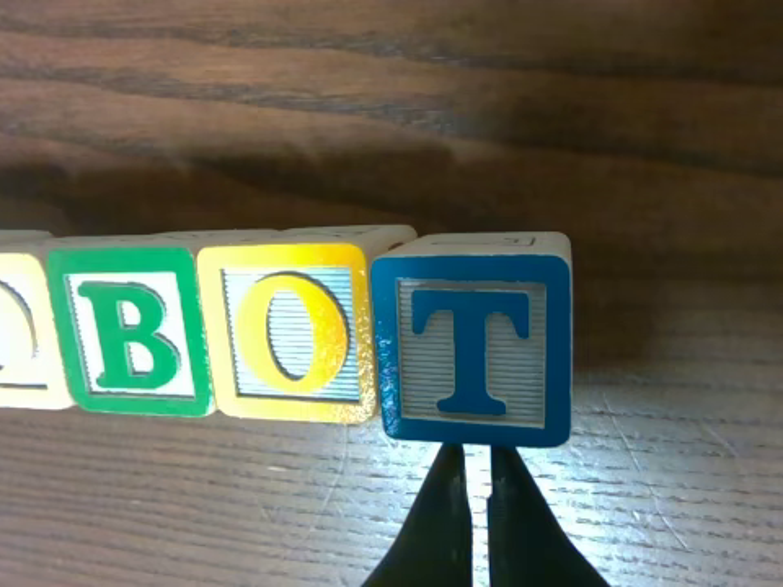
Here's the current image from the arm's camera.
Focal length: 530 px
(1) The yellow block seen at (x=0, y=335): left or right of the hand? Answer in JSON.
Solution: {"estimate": "left"}
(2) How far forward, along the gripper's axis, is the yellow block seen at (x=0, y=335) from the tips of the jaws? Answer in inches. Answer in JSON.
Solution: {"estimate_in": 0.5}
